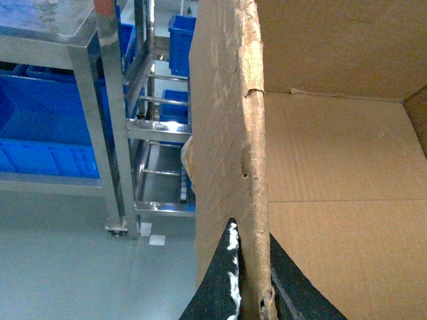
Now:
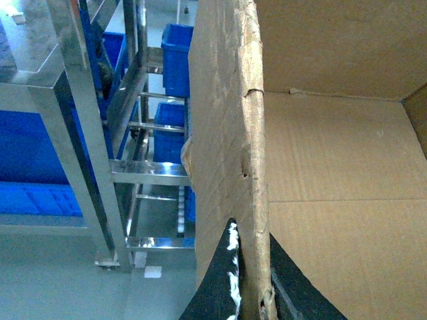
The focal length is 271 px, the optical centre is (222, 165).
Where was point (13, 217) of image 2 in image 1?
[37, 176]
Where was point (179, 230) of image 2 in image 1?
[182, 197]
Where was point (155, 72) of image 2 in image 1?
[161, 59]
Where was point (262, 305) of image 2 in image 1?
on the gripper
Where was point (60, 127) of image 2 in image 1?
[88, 83]
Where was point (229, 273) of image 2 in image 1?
on the gripper
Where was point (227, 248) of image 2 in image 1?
on the gripper
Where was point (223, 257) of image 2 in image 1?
on the gripper
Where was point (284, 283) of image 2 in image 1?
on the gripper
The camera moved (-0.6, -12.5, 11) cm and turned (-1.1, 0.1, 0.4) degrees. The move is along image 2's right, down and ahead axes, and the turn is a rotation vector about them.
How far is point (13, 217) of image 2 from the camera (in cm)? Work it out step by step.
In image 1: (37, 176)
Lens distortion: small
With the camera's turn undone = (37, 176) rotated by (1.1, -0.1, -0.4) degrees = (36, 172)
Shift in y = 172 - 217 = -45 px
Pixels from centre = 172 - 165 = 7 px
Depth = (focal length · move down - pixels from centre · move ahead) / shift = (271 · (-12.5) - 7 · 11) / (-45) = (-3387.5 - 77) / (-45) = -3464.5 / (-45) = 77.0 cm
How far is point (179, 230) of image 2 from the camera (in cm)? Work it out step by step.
In image 1: (182, 197)
Lens distortion: small
With the camera's turn undone = (182, 197) rotated by (1.1, -0.1, -0.4) degrees = (182, 192)
Shift in y = 192 - 230 = -38 px
Pixels from centre = 192 - 165 = 27 px
Depth = (focal length · move down - pixels from centre · move ahead) / shift = (271 · (-12.5) - 27 · 11) / (-38) = (-3387.5 - 297) / (-38) = -3684.5 / (-38) = 97.0 cm
